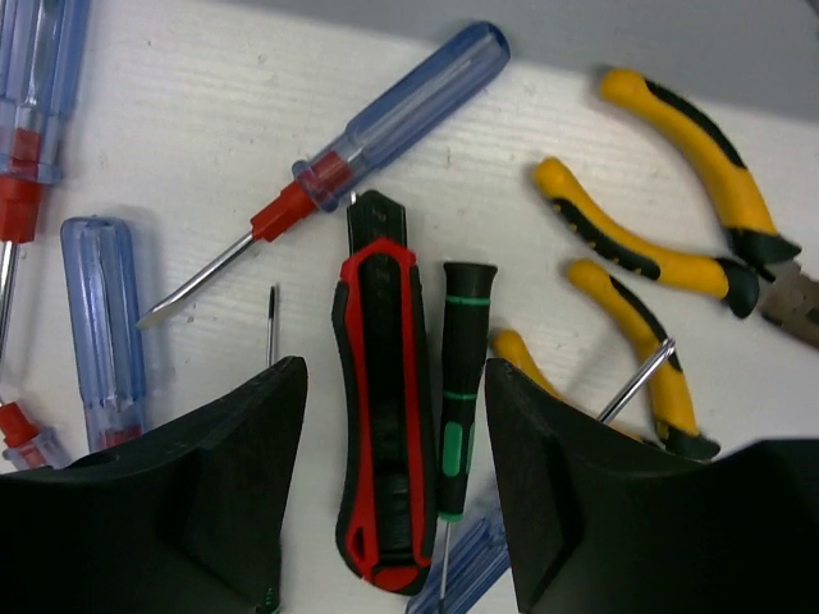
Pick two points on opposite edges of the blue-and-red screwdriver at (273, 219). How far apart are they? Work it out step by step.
Real span: about 16.2 cm
Opposite edges: (143, 326), (501, 33)
Span in the image = sqrt((501 - 143)^2 + (326 - 33)^2) = 463 px
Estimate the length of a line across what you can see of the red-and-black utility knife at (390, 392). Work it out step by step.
Real span: about 3.0 cm
Opposite edges: (347, 393), (429, 392)
Span in the image = sqrt((429 - 347)^2 + (393 - 392)^2) = 82 px
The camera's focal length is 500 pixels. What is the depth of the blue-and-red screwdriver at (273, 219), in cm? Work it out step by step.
Distance from the camera = focal length * real span / span in the image = 500 * 16.2 / 463 = 17.5 cm
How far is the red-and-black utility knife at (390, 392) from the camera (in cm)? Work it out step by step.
Distance from the camera = focal length * real span / span in the image = 500 * 3.0 / 82 = 18.3 cm
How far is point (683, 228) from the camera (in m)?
0.186
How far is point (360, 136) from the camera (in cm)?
16.2
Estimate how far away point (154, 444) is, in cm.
8.3
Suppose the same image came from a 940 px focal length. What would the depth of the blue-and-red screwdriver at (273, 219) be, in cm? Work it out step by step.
Distance from the camera = focal length * real span / span in the image = 940 * 16.2 / 463 = 32.9 cm
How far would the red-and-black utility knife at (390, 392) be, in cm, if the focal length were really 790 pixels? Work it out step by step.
Distance from the camera = focal length * real span / span in the image = 790 * 3.0 / 82 = 28.9 cm
